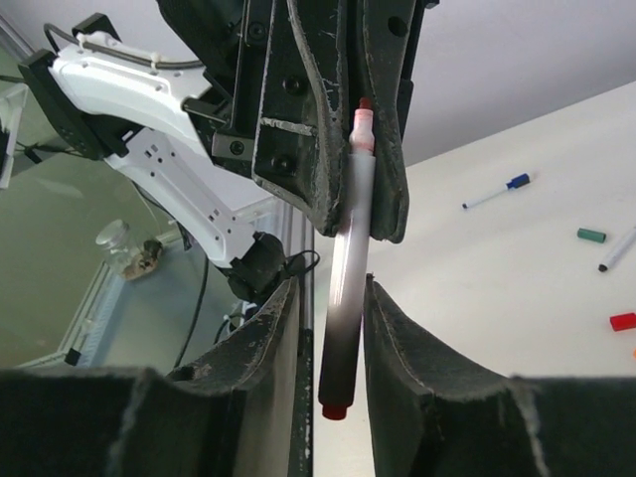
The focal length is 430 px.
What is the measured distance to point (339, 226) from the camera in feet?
0.365

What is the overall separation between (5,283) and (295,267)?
148.9 centimetres

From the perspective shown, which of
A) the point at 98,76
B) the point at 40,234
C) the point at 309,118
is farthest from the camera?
the point at 40,234

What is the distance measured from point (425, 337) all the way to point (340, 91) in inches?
2.92

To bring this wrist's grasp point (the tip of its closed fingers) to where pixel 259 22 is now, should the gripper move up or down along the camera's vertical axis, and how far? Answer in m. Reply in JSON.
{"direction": "up", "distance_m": 0.104}

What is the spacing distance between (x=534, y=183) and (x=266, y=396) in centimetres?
65.6

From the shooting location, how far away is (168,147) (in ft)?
1.681

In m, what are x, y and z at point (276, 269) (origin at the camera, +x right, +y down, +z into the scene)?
(-0.058, 0.045, 0.619)

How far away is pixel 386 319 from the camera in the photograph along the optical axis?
0.342ft

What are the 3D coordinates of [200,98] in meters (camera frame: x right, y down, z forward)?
(-0.088, -0.105, 0.325)

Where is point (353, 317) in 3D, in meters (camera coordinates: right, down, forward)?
(0.011, 0.025, 0.133)

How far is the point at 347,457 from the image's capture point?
483mm

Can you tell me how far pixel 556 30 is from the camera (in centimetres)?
68.7

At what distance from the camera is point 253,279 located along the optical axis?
23.10 inches

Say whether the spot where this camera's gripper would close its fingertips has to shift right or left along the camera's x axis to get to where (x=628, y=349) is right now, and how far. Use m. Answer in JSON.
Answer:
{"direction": "right", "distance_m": 0.313}

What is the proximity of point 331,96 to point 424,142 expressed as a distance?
2.485ft

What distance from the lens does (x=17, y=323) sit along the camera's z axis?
5.734ft

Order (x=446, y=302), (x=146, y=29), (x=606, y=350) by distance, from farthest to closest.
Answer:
(x=146, y=29) → (x=446, y=302) → (x=606, y=350)

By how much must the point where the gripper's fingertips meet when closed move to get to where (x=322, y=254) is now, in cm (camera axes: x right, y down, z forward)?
(0.4, 1.1, 58.6)

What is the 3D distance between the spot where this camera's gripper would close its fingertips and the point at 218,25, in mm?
169

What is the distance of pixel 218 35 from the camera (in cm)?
23.9

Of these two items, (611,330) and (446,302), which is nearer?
(611,330)

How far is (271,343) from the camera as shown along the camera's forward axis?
90 mm

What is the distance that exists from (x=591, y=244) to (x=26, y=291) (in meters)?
1.893

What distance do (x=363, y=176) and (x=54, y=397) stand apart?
88 mm

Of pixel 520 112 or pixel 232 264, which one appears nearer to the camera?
pixel 232 264

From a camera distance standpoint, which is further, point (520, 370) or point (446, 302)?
point (446, 302)
